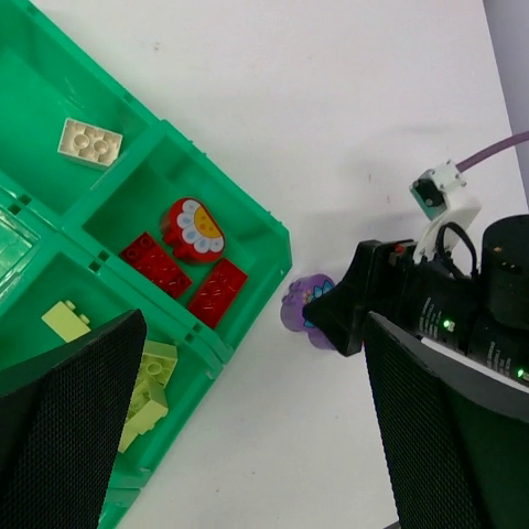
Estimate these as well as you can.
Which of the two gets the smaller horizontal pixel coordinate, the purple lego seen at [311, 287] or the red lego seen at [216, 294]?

the red lego

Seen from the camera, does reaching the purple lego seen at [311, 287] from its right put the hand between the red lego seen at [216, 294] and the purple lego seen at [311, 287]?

no

